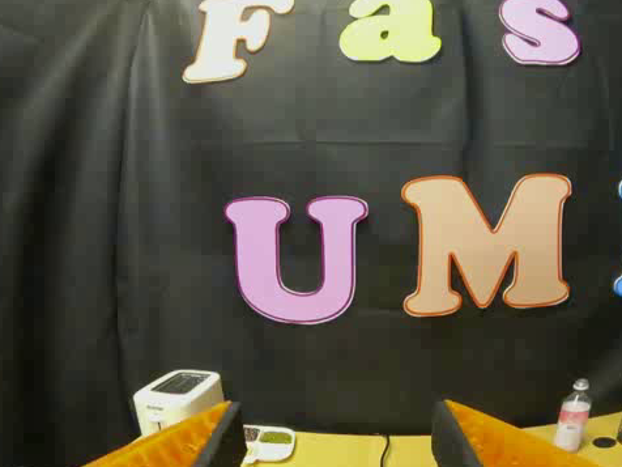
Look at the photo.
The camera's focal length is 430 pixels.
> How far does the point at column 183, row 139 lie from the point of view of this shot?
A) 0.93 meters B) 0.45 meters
A
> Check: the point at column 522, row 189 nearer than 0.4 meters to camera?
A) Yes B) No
B
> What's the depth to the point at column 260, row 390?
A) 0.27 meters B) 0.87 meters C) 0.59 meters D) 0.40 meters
B
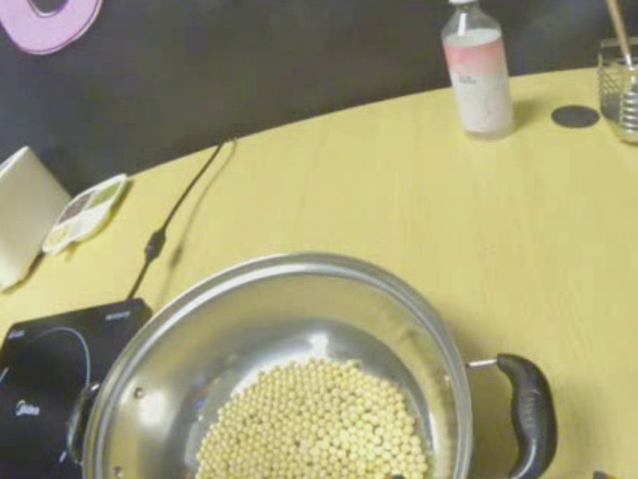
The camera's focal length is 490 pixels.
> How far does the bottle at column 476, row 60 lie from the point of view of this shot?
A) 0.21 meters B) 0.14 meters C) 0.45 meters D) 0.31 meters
C
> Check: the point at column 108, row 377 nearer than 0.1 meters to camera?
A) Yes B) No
B
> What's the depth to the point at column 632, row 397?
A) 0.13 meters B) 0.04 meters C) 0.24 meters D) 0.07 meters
C
